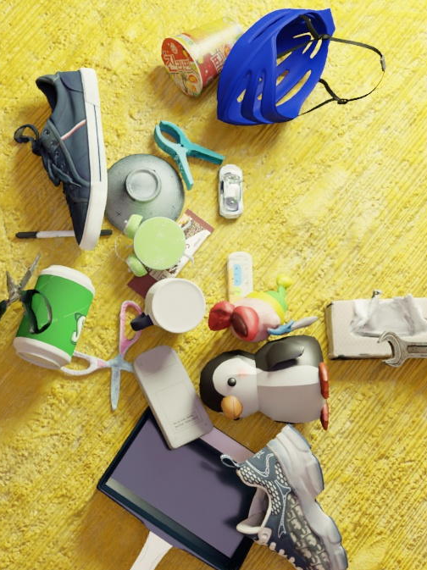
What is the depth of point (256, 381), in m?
1.083
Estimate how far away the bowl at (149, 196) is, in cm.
121.1
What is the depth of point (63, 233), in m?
1.214
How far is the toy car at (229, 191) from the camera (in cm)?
123.3
